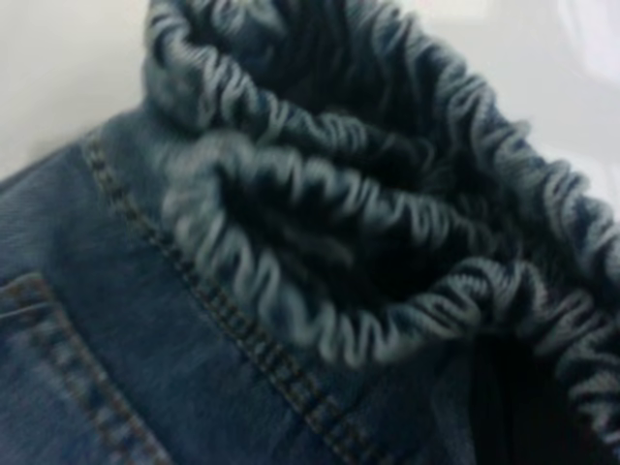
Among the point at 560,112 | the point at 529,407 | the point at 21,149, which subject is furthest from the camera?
the point at 560,112

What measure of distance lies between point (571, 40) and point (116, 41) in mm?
246

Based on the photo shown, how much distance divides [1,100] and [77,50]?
31mm

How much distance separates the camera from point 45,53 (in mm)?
198

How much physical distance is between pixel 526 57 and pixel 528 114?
0.03 metres

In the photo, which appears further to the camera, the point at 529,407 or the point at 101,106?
the point at 101,106

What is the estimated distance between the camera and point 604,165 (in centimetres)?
31.9

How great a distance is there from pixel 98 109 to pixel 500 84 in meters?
0.19

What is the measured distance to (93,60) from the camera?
20.5 cm

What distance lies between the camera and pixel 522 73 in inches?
12.05

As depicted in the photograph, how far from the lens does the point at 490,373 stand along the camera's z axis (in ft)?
0.37

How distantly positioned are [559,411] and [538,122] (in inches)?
9.35

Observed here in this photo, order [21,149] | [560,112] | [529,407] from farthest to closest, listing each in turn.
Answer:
1. [560,112]
2. [21,149]
3. [529,407]

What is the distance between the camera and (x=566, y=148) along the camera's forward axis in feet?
1.02

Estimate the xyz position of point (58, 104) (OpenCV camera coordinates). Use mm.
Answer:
(-84, -44, 195)

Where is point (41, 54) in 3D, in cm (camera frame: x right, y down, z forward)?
(-9.0, -6.1, 19.7)

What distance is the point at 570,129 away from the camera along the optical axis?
314 mm

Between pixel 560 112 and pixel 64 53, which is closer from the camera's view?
pixel 64 53

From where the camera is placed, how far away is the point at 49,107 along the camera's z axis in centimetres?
19.4

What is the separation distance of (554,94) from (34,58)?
0.25 m

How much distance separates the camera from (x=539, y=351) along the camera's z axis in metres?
0.11

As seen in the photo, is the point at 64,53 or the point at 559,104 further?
the point at 559,104

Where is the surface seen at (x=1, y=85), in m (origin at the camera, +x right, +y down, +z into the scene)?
(-0.099, -0.049, 0.189)
